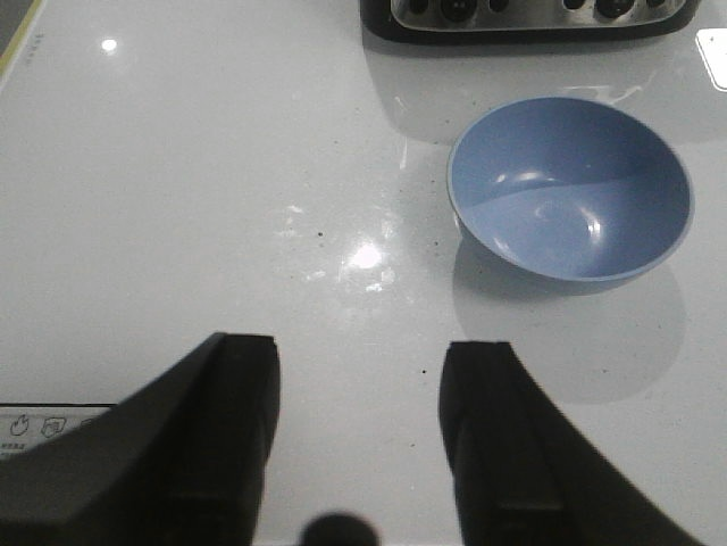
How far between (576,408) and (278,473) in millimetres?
164

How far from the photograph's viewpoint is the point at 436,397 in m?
0.312

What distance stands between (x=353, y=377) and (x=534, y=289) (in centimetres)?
12.4

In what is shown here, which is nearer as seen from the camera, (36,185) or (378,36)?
(36,185)

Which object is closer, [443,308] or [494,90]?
[443,308]

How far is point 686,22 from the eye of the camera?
43.2 centimetres

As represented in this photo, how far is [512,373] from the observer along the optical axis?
0.101m

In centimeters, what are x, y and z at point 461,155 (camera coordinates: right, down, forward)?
(6.0, -5.7, 34.4)

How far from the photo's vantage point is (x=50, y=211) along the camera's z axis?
40.0 cm

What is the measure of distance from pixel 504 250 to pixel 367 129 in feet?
0.473

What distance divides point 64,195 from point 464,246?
0.289 metres

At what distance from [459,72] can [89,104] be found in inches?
11.92

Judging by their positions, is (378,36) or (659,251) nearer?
(659,251)

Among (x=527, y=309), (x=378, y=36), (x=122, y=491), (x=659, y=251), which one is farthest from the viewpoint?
(x=378, y=36)

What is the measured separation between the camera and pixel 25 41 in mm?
511

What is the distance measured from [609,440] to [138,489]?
0.928ft

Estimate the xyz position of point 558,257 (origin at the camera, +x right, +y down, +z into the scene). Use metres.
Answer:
(0.123, 0.006, 0.355)

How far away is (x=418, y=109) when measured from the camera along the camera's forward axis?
1.422 ft

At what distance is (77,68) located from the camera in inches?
19.04

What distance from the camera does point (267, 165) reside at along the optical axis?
41.2cm

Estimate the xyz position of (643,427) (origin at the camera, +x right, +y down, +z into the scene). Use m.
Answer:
(0.148, 0.095, 0.298)

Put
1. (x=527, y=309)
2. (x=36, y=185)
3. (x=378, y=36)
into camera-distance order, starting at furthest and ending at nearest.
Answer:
(x=378, y=36)
(x=36, y=185)
(x=527, y=309)

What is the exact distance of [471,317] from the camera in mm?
337
